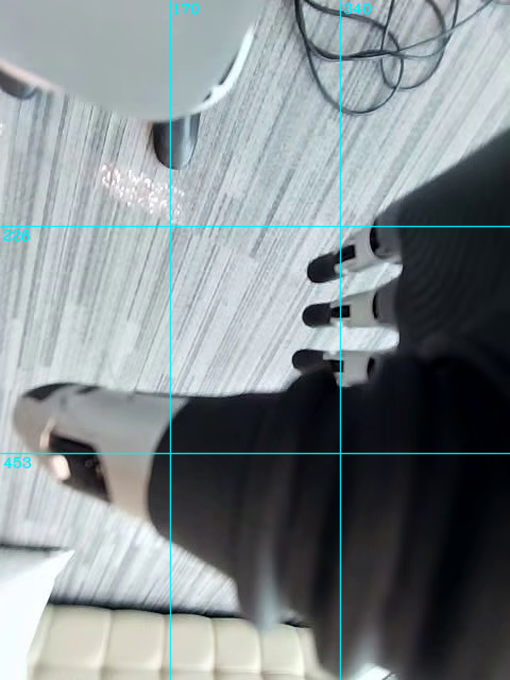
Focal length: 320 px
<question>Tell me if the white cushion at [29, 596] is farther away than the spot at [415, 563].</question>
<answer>yes</answer>
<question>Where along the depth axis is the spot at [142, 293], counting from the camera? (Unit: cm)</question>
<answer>62.9 centimetres</answer>
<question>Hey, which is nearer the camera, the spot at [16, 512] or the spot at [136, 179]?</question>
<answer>the spot at [136, 179]</answer>
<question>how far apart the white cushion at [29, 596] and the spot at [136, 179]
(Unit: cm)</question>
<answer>113.7 centimetres</answer>
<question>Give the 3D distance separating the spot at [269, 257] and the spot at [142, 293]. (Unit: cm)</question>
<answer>25.9 centimetres</answer>
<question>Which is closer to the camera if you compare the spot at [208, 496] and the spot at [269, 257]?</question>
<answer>the spot at [208, 496]</answer>
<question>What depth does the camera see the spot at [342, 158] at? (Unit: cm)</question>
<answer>55.1 centimetres</answer>
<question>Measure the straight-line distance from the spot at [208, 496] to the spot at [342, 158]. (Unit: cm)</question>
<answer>63.3 centimetres</answer>
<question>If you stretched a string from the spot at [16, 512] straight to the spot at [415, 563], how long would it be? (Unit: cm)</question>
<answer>115.4 centimetres</answer>
